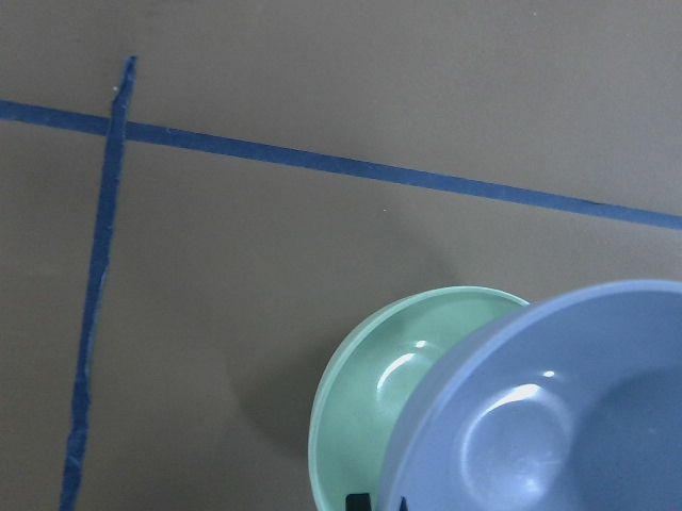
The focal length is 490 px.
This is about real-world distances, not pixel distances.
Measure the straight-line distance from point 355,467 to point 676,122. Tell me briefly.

Looks like 319 millimetres.

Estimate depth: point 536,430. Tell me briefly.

Maybe 212 millimetres.

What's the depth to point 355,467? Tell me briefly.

Maybe 262 millimetres.

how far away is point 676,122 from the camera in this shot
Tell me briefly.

347 millimetres from the camera.

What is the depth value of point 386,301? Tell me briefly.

Maybe 300 millimetres.

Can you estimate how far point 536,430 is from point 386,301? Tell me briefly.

Roughly 115 millimetres.

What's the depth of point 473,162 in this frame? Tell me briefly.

That's 311 millimetres.

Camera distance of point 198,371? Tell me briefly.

Roughly 276 millimetres.

